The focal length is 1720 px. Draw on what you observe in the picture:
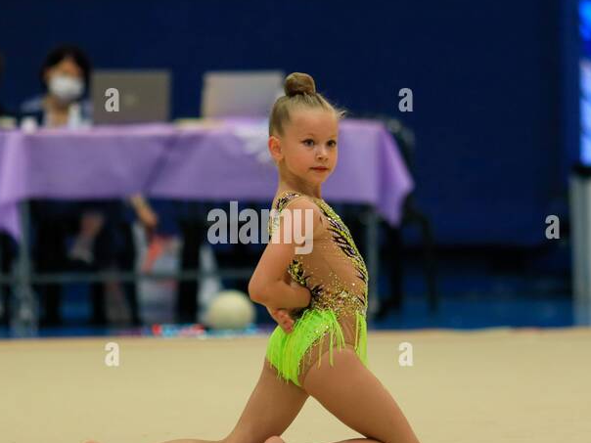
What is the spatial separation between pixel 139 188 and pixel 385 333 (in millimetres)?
1329

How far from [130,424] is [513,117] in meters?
6.73

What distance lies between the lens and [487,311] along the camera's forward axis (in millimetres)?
8551

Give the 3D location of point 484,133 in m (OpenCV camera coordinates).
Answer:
(1.13, -0.52, 10.30)

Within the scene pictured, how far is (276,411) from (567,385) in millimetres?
1790

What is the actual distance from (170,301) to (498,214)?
270 centimetres

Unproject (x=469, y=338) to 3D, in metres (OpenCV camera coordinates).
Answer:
(0.65, 0.44, 6.41)

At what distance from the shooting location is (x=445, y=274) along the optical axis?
10.4 meters

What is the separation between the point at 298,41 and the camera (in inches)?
404

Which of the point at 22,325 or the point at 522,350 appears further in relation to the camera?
the point at 22,325

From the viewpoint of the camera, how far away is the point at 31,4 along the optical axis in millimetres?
10147

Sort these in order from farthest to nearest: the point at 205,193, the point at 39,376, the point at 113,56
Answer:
the point at 113,56 > the point at 205,193 > the point at 39,376

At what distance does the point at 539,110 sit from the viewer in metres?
10.3

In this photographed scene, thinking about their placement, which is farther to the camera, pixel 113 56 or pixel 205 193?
pixel 113 56

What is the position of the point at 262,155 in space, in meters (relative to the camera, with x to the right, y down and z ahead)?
(-0.14, -0.29, 7.42)

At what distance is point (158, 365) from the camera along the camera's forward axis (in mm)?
5438

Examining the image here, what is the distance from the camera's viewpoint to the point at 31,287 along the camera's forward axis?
770 centimetres

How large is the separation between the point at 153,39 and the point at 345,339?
7.33m

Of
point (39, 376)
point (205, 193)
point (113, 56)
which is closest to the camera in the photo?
point (39, 376)

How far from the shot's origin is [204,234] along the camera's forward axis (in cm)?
802

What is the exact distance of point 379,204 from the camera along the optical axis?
771cm

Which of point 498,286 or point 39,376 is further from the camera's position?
point 498,286

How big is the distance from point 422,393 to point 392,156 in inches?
126
